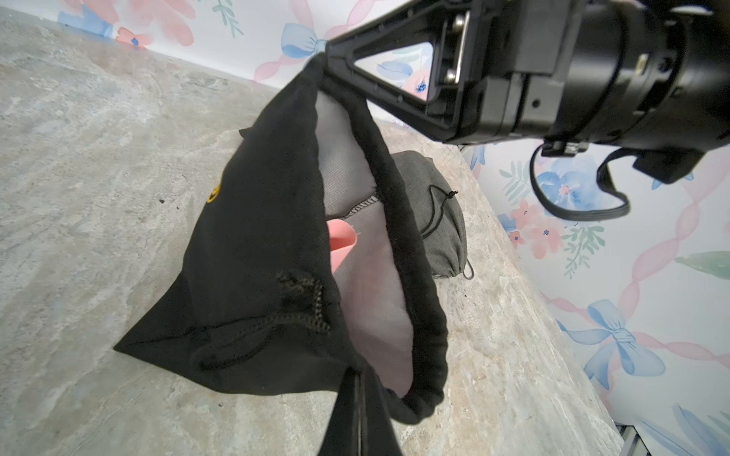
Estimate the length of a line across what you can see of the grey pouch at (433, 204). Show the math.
True size ≈ 20.9 cm
Opposite edges: (416, 152), (458, 274)
Size in the image = sqrt((458 - 416)^2 + (274 - 152)^2) = 129 px
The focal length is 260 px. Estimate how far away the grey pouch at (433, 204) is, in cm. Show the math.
Distance from the camera = focal length * true size / size in the image = 260 * 20.9 / 129 = 42.1 cm
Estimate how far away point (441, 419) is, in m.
0.313
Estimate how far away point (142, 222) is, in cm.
25.1
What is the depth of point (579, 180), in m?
0.576
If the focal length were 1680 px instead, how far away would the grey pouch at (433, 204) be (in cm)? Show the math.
Distance from the camera = focal length * true size / size in the image = 1680 * 20.9 / 129 = 272.2 cm
